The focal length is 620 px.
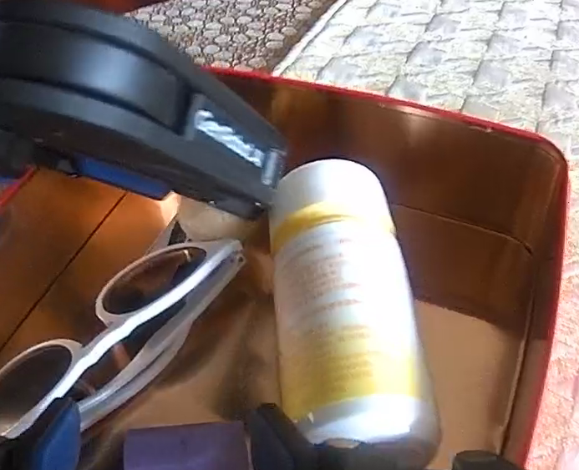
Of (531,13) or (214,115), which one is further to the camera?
(531,13)

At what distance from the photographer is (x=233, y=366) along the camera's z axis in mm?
221

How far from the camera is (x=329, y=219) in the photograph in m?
0.201

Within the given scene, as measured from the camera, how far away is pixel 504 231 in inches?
9.54

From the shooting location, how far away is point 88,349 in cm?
19.0

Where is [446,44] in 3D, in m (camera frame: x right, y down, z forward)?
(0.105, -0.122, 0.383)

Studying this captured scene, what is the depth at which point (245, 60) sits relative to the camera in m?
0.386

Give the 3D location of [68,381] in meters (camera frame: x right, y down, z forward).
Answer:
(-0.069, 0.046, 0.184)

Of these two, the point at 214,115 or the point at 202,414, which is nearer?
the point at 214,115

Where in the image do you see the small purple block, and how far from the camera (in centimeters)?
(185,457), 17.5 centimeters

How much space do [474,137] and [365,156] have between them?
1.86 inches

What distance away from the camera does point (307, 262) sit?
190mm

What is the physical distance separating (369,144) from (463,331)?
0.081 m

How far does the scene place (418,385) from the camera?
0.542 feet

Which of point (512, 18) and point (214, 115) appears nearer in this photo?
point (214, 115)

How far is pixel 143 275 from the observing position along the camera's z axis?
22.5cm

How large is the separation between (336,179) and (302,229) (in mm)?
25

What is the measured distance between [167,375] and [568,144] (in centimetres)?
23.8
